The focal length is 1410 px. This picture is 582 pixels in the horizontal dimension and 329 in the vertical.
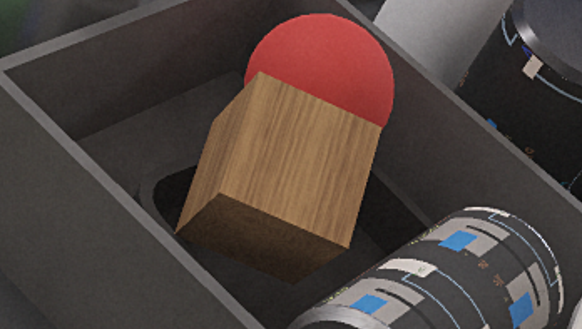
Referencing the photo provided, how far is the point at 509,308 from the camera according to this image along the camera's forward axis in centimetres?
55.1

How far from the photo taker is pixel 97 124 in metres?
0.637

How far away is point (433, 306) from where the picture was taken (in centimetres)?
52.1

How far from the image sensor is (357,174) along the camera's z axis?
549mm

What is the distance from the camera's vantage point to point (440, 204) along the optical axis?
0.670 m

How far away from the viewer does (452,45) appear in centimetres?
74.9

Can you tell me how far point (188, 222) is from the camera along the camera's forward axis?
556 millimetres

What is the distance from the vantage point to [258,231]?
1.788 ft

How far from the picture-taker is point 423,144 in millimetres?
664
